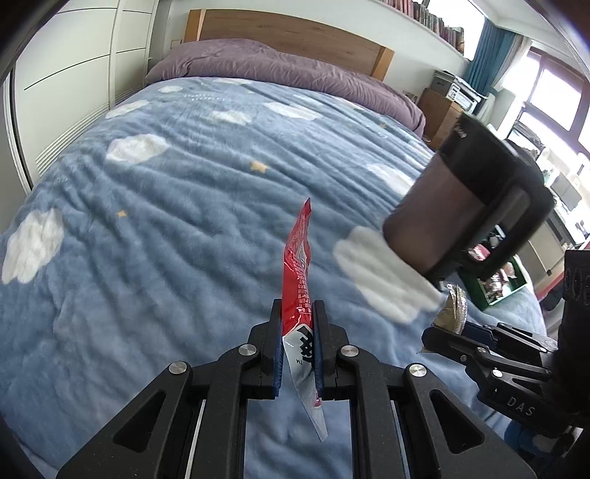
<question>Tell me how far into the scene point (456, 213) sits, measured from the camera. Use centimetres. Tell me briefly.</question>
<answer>Along the camera's viewing axis, point (456, 213) is 22.8 centimeters out.</answer>
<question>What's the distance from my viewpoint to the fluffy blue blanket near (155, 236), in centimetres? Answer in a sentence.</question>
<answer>The picture puts the fluffy blue blanket near (155, 236) at a depth of 22.7 centimeters.</answer>
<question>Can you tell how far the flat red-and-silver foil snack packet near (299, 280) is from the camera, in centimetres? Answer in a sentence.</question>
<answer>In camera coordinates, the flat red-and-silver foil snack packet near (299, 280) has a depth of 11.3 centimeters.</answer>
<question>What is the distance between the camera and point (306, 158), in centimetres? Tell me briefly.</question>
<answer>The camera sees point (306, 158) at a depth of 41.5 centimeters.</answer>
